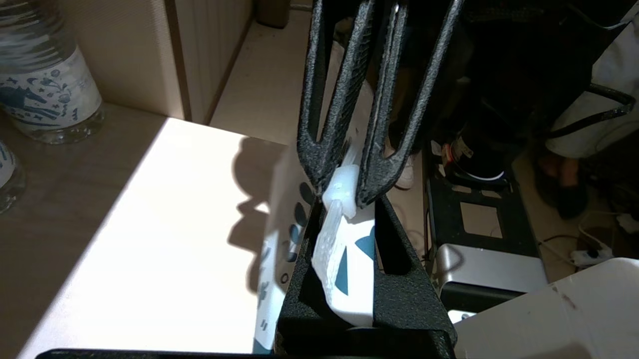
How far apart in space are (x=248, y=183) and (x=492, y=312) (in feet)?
0.83

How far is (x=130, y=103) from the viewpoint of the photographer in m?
0.33

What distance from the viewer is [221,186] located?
30.1 centimetres

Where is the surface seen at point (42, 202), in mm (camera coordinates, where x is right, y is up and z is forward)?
(-225, -14, 258)

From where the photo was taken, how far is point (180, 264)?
0.25m

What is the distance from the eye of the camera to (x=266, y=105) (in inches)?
56.97

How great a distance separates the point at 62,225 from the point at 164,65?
0.16m

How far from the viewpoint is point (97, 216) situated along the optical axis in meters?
0.26

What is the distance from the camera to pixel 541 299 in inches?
9.37

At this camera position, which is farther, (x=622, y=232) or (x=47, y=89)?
(x=622, y=232)

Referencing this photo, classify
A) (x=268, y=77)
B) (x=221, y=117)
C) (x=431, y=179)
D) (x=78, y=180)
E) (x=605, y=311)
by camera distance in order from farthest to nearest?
(x=268, y=77), (x=221, y=117), (x=431, y=179), (x=78, y=180), (x=605, y=311)

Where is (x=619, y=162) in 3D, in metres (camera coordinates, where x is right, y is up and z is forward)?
(1.340, 0.099, 1.461)

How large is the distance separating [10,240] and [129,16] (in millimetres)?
190

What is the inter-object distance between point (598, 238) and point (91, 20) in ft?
6.05

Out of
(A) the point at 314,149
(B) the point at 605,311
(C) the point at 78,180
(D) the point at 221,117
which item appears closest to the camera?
(A) the point at 314,149

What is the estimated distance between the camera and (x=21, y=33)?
0.703 feet

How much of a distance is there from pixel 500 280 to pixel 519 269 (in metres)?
0.04

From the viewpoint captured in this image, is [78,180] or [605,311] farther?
[78,180]

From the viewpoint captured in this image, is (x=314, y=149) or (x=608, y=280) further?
(x=608, y=280)

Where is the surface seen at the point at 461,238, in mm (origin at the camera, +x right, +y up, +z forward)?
(187, -72, 439)

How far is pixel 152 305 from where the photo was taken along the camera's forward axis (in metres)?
0.23

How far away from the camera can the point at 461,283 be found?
0.40m

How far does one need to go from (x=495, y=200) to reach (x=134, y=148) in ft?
1.59
